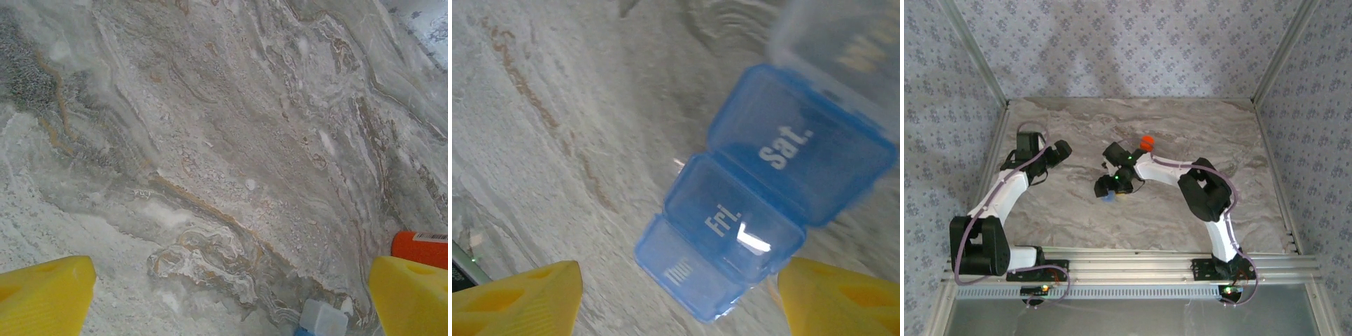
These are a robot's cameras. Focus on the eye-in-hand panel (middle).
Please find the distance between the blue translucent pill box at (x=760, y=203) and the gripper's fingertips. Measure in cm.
3.6
